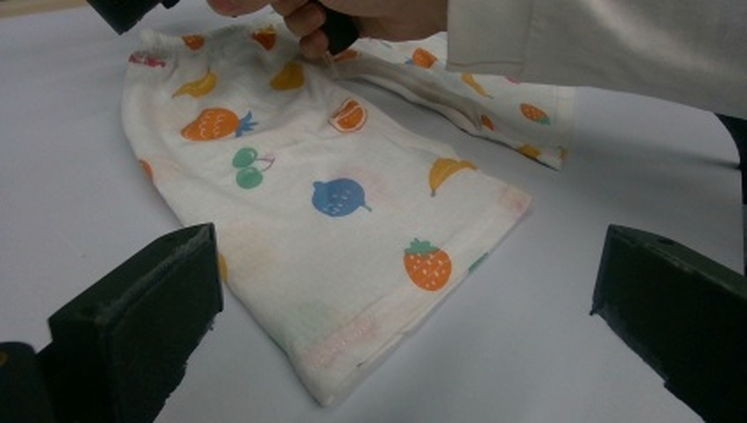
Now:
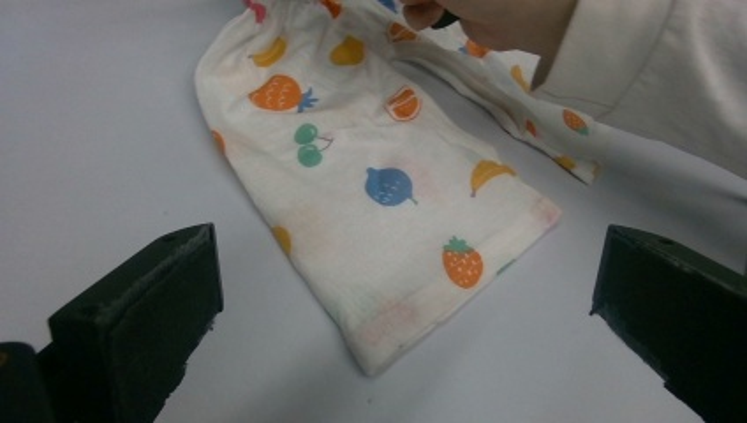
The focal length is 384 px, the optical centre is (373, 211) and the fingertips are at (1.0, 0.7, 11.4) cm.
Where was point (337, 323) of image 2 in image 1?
[282, 348]
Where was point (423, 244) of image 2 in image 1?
[381, 250]
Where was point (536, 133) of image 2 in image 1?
[493, 126]
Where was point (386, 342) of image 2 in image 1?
[342, 363]
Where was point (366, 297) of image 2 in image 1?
[317, 314]
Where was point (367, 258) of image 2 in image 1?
[317, 273]
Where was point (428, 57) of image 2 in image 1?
[373, 71]
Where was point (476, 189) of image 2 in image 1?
[436, 188]
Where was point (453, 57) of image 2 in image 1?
[399, 68]
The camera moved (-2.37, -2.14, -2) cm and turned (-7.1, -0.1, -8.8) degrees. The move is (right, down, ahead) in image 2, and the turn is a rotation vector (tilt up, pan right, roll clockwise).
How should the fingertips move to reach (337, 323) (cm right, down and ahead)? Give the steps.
Match in image 1: (282, 348)
Lens distortion: small
With the camera's turn undone = (282, 348) rotated by (7.1, 0.1, 8.8) degrees = (270, 282)
Parallax in x = 270 − 337 = -67 px
Pixels from centre = 270 − 373 = -103 px
Depth = (focal length × move right − pixels from centre × move ahead) / parallax = (384 × (-2.37) − (-103) × (-2)) / (-67) = (-910.08 − 206) / (-67) = -1116.08 / (-67) = 16.7 cm
Right of the camera = (x − centre x) × depth / focal length = (337 − 373) × 16.7 / 384 = -1.6 cm
Down from the camera = (y − centre y) × depth / focal length = (323 − 211) × 16.7 / 384 = 4.9 cm
From the fingertips = (right, down, depth) − fingertips = (-1.6, 4.9, 16.7) − (1.0, 0.7, 11.4) = (-2.6, 4.2, 5.3) cm
Would the fingertips close on that exact spot? no
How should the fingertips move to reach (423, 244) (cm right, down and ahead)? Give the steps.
Match in image 1: (381, 250)
Lens distortion: small
With the camera's turn undone = (381, 250) rotated by (7.1, 0.1, 8.8) degrees = (379, 203)
Parallax in x = 379 − 423 = -44 px
Pixels from centre = 379 − 373 = 6 px
Depth = (focal length × move right − pixels from centre × move ahead) / parallax = (384 × (-2.37) − 6 × (-2)) / (-44) = (-910.08 − (-12)) / (-44) = -898.08 / (-44) = 20.4 cm
Right of the camera = (x − centre x) × depth / focal length = (423 − 373) × 20.4 / 384 = 2.7 cm
Down from the camera = (y − centre y) × depth / focal length = (244 − 211) × 20.4 / 384 = 1.8 cm
From the fingertips = (right, down, depth) − fingertips = (2.7, 1.8, 20.4) − (1.0, 0.7, 11.4) = (1.7, 1.1, 9.0) cm
Would the fingertips close on that exact spot? no
